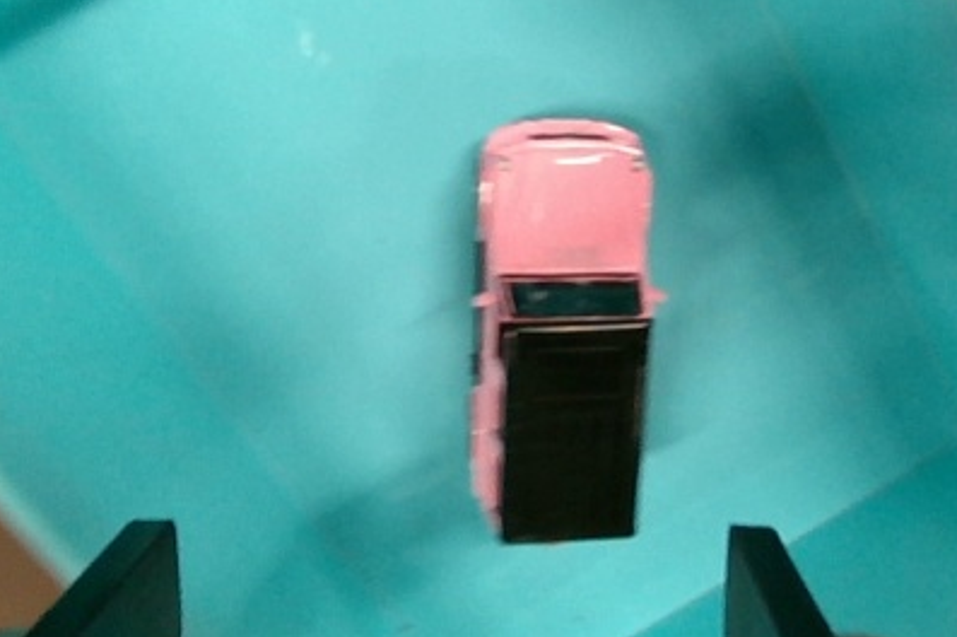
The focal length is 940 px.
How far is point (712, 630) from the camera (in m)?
0.338
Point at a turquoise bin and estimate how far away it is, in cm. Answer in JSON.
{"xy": [119, 117], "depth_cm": 27.8}
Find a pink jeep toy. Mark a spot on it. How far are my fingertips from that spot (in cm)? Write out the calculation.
Where the fingertips would meet: at (462, 546), depth ≈ 16.4 cm
Pink jeep toy: at (562, 300), depth ≈ 27.1 cm
Forward = object depth − fingertip depth = 27.1 − 16.4 = 10.7 cm
Right of the fingertips ≈ 2.2 cm
Down from the fingertips ≈ -3.3 cm
Total distance = √(forward² + right² + down²) = √(10.7² + 2.2² + (-3.3)²) = 11.4 cm
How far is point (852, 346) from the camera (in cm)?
33.2
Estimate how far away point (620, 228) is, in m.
0.278
